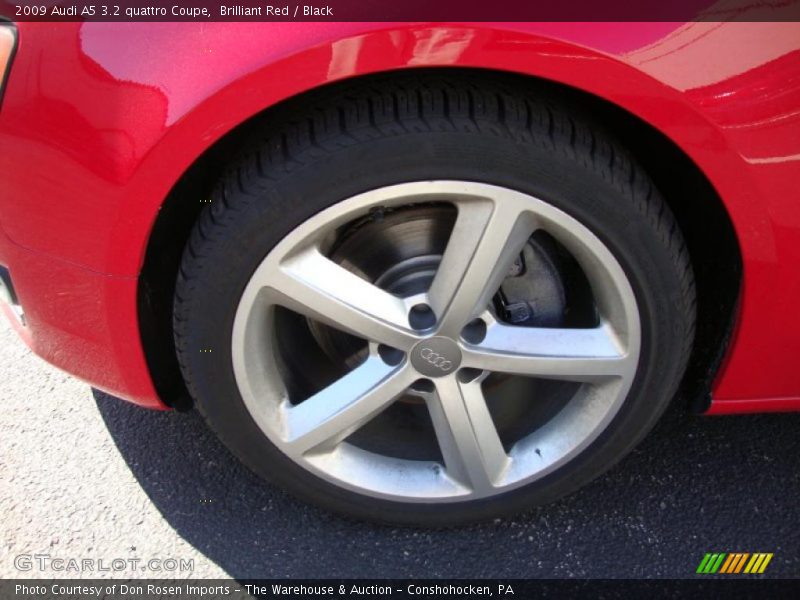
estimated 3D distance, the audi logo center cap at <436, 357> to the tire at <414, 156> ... 1 foot.
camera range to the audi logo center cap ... 5 feet.
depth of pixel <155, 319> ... 5 feet.
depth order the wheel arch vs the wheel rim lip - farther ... The wheel rim lip.
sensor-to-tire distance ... 5 feet.
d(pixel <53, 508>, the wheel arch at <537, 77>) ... 3 feet.
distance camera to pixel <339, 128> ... 5 feet.
